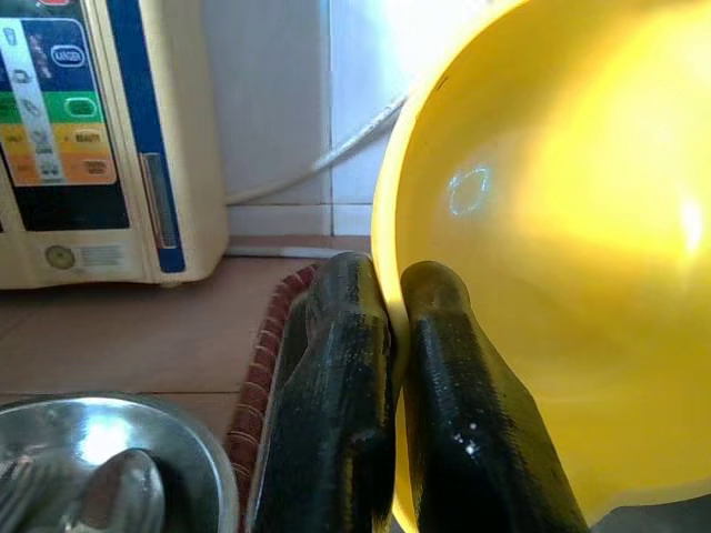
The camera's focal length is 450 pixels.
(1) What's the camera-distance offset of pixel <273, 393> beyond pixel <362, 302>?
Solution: 0.200 m
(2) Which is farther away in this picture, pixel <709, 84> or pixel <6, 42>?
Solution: pixel <6, 42>
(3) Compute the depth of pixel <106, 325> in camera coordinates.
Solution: 0.315 m
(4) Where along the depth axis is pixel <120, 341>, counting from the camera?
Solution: 0.299 m
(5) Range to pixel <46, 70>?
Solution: 0.270 m
